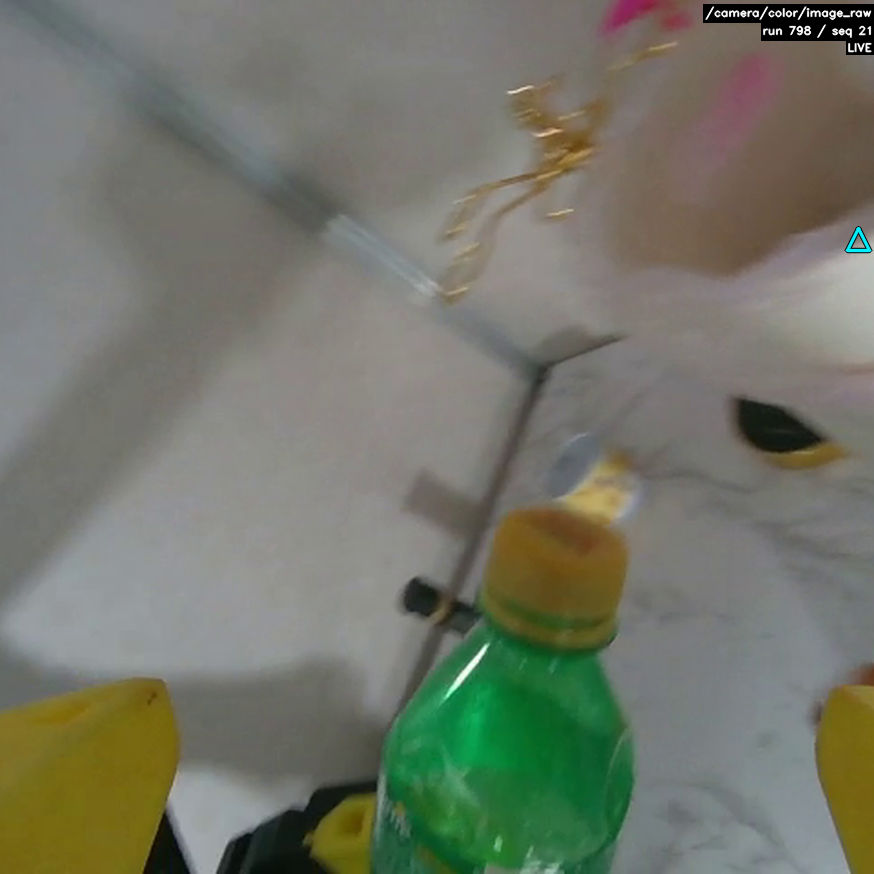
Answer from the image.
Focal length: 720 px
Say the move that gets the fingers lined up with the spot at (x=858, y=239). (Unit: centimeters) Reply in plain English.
Centering the claw on the spot at (x=858, y=239) means moving it 9.0 cm right and 4.3 cm up.
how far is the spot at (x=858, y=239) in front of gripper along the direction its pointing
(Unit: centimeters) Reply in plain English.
Looking down the gripper's axis, the fingertips are behind the spot at (x=858, y=239) by 11.6 cm.
